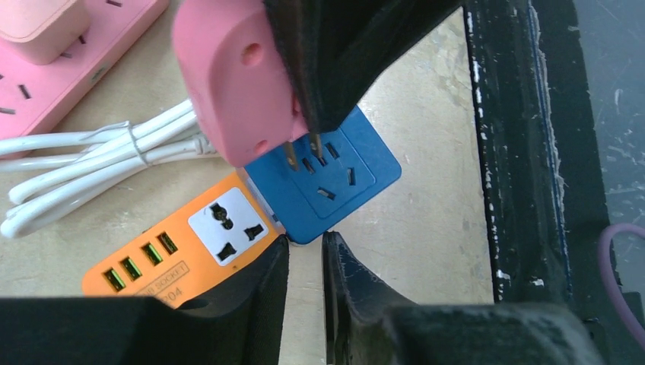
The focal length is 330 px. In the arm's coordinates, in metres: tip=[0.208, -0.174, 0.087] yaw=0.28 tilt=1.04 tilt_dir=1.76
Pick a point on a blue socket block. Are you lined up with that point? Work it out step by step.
Blue socket block: pixel (314, 194)
Where the gripper would land if it went straight down: (310, 238)
Error right in the image: about 0.000 m
Error up in the image: about 0.019 m
Image right, in the arm's axes = (cos(yaw), sin(yaw)) = (cos(0.28), sin(0.28)) = (0.961, 0.276)
Image up, in the arm's axes = (-sin(yaw), cos(yaw)) = (-0.276, 0.961)
Move = error right * image right + error up * image up = 0.000 * (0.961, 0.276) + 0.019 * (-0.276, 0.961) = (-0.005, 0.018) m
Target = tip + move = (0.208, -0.174) + (-0.005, 0.018) = (0.203, -0.156) m
Distance to move = sqrt((-0.005)^2 + 0.018^2) = 0.019 m
Lined up (within 0.02 m)? 0.019 < 0.02, so yes
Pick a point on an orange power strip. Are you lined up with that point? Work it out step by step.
Orange power strip: pixel (214, 236)
Where the gripper would land if it went straight down: (310, 238)
Error right in the image: about -0.049 m
Error up in the image: about 0.002 m
Image right, in the arm's axes = (cos(yaw), sin(yaw)) = (cos(0.28), sin(0.28)) = (0.961, 0.276)
Image up, in the arm's axes = (-sin(yaw), cos(yaw)) = (-0.276, 0.961)
Move = error right * image right + error up * image up = -0.049 * (0.961, 0.276) + 0.002 * (-0.276, 0.961) = (-0.048, -0.012) m
Target = tip + move = (0.208, -0.174) + (-0.048, -0.012) = (0.160, -0.186) m
Distance to move = sqrt((-0.048)^2 + (-0.012)^2) = 0.049 m
Lined up (within 0.02 m)? 0.049 >= 0.02, so no
